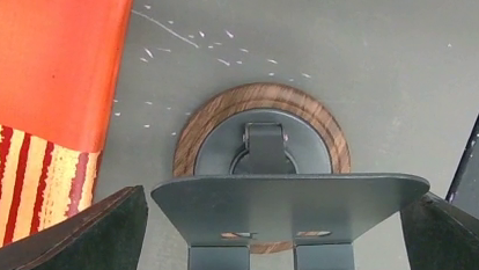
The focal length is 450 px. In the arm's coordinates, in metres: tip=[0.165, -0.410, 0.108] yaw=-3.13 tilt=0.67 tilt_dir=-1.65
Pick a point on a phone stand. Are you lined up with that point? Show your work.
Phone stand: at (286, 209)
Going straight down, the gripper lands at: (271, 197)
Offset right in the picture ≈ 0.002 m
Offset up in the picture ≈ 0.005 m (as if seen from straight overhead; perspective puts the point's pixel below the landing spot)
Picture right, in the arm's axes = (cos(yaw), sin(yaw)) = (cos(-3.13), sin(-3.13)) = (-1.000, -0.012)
Picture up, in the arm's axes = (-sin(yaw), cos(yaw)) = (0.012, -1.000)
Move = offset right × picture right + offset up × picture up = 0.002 × (-1.000, -0.012) + 0.005 × (0.012, -1.000) = (-0.002, -0.005) m
Goal = tip + move = (0.165, -0.410) + (-0.002, -0.005) = (0.163, -0.415) m
Distance to move = √((-0.002)² + (-0.005)²) = 0.005 m
Lined up (within 0.02 m)? 0.005 < 0.02, so yes
